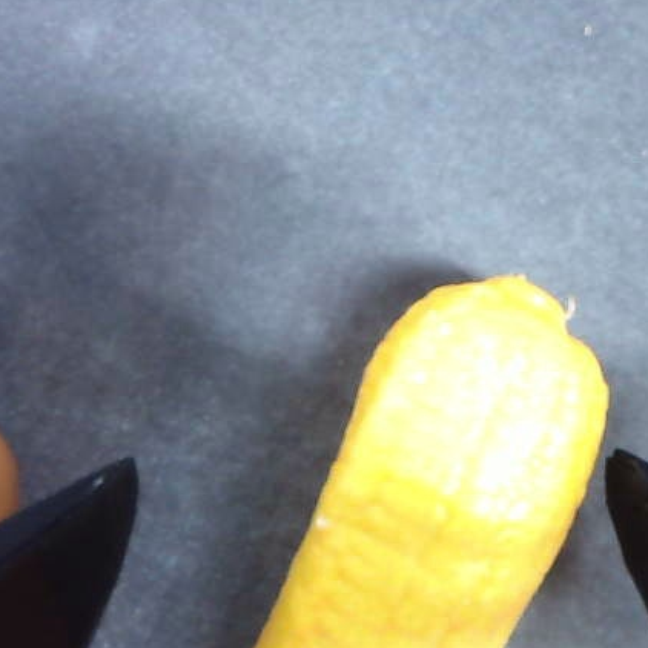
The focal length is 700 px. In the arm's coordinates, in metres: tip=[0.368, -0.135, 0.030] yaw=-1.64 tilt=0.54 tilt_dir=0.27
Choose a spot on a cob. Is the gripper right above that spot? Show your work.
Cob: pixel (447, 490)
Where the gripper would land: (373, 477)
Gap right in the picture ≈ 0.016 m
Gap up in the picture ≈ -0.001 m
Picture right, in the arm's axes = (cos(yaw), sin(yaw)) = (cos(-1.64), sin(-1.64)) = (-0.069, -0.998)
Picture up, in the arm's axes = (-sin(yaw), cos(yaw)) = (0.998, -0.069)
Move = gap right * picture right + gap up * picture up = 0.016 * (-0.069, -0.998) + (-0.001) * (0.998, -0.069) = (-0.002, -0.016) m
New position = tip + move = (0.368, -0.135) + (-0.002, -0.016) = (0.366, -0.151) m
Distance to move = sqrt((-0.002)^2 + (-0.016)^2) = 0.016 m
Lined up (within 0.02 m)? 0.016 < 0.02, so yes
